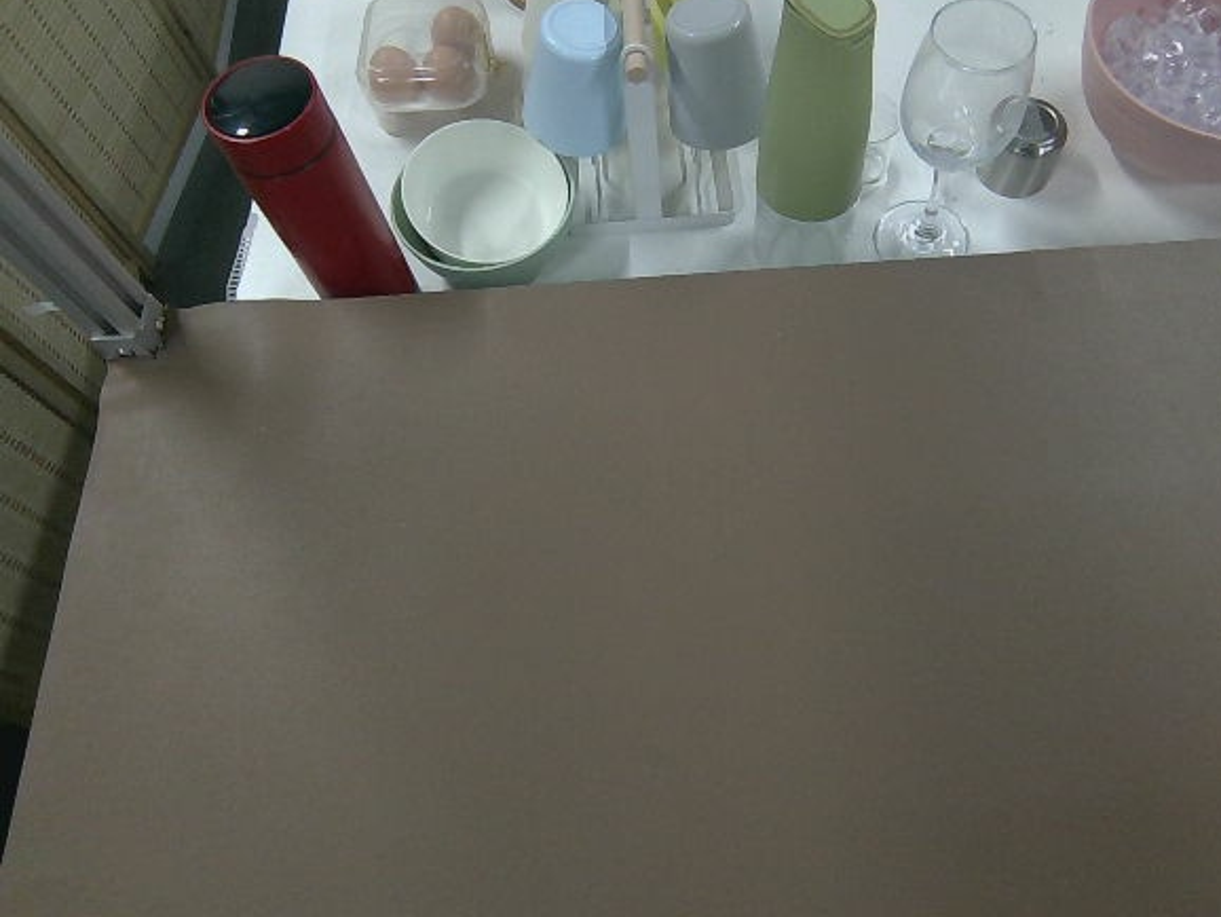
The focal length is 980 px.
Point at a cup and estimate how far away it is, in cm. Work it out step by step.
Pixel: (575, 98)
Edges: (573, 1), (573, 155)
Size in the image = 155 - 1 = 154 px
Real size ≈ 10.1 cm
Distance from the camera = focal length · real size / size in the image = 980 · 10.1 / 154 = 64.3 cm
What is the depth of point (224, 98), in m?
0.539
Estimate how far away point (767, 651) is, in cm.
50.7
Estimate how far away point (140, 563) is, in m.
0.545
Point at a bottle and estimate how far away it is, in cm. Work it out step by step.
Pixel: (269, 119)
Edges: (239, 62), (359, 294)
Size in the image = √((359 - 239)² + (294 - 62)²) = 261 px
Real size ≈ 15.6 cm
Distance from the camera = focal length · real size / size in the image = 980 · 15.6 / 261 = 58.6 cm
